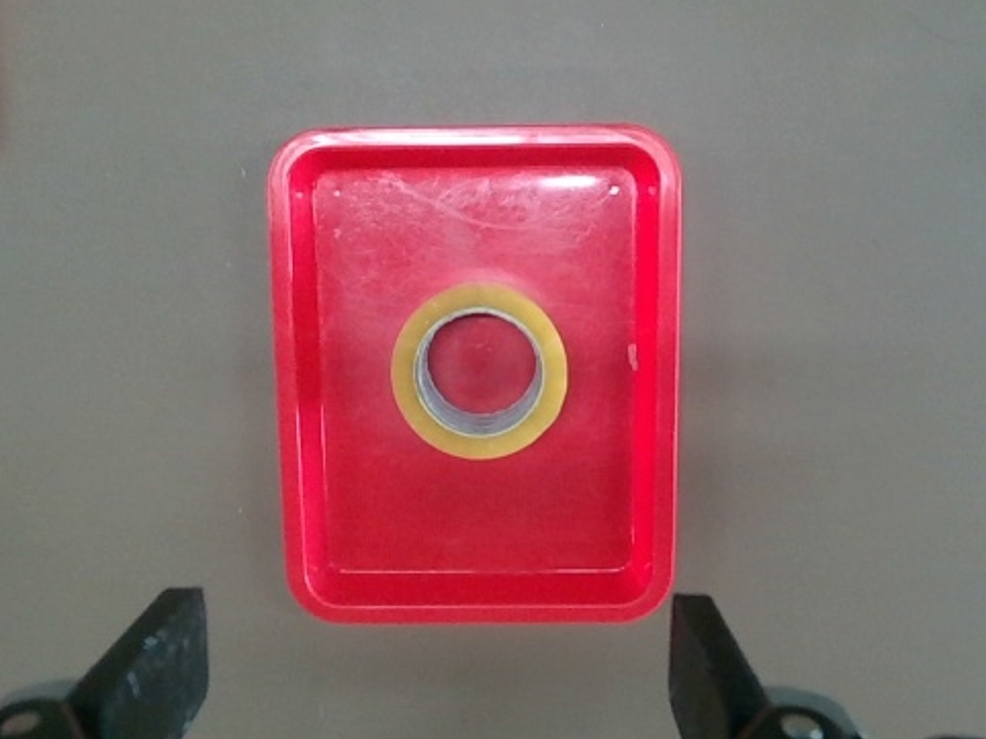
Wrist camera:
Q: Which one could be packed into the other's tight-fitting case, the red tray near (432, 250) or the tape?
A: the tape
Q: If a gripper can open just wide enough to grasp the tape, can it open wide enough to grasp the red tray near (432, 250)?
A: no
